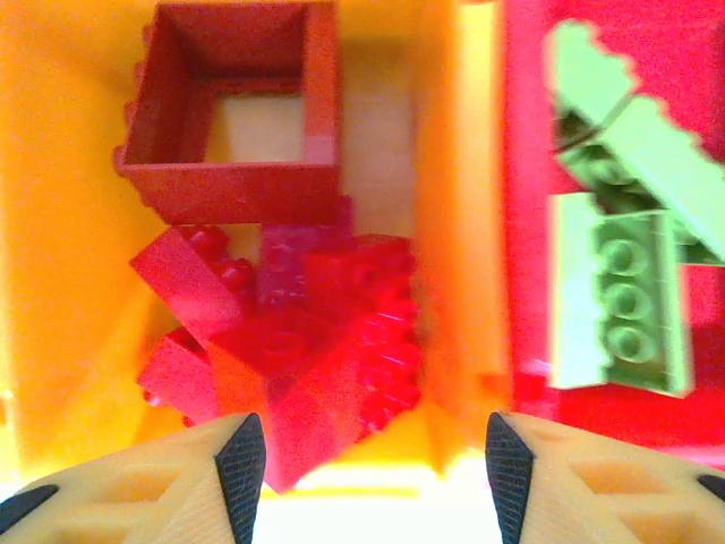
[request] Say someone nudges the red lego seen at (212,51) straight toward the middle of the picture. Would it slide left or right?
[reply] Right.
[request] Which side of the frame, right or left, would you cut away to lose the lime green lego seen at (620,331) while keeping the red lego seen at (212,51)?
[reply] Right.
